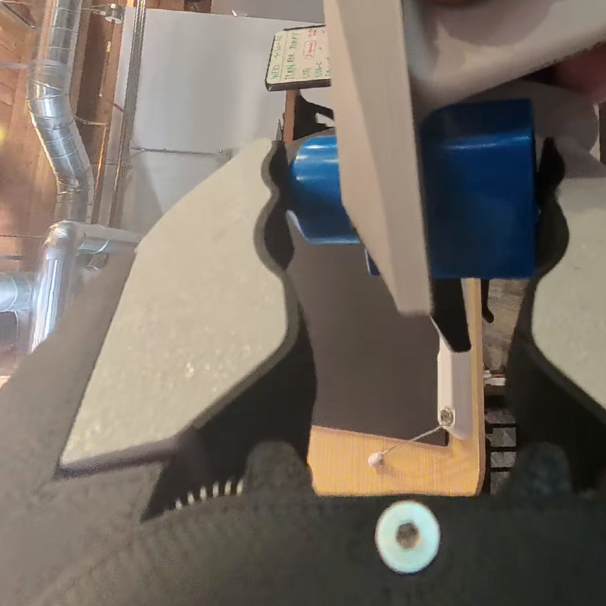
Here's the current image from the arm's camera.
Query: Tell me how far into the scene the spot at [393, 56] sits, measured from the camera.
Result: That's 3.3 in.
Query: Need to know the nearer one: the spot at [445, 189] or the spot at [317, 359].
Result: The spot at [445, 189], it seems.
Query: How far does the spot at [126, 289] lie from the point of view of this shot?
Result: 3.5 in from the camera.
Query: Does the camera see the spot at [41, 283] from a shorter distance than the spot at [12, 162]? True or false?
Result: True
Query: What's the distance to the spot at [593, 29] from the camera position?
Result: 3.1 in from the camera.
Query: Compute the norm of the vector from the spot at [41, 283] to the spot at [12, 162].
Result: That's roughly 60.5 in.
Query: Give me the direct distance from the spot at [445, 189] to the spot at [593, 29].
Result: I'd say 1.7 in.
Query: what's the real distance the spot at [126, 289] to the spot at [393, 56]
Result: Best guess: 2.3 in.
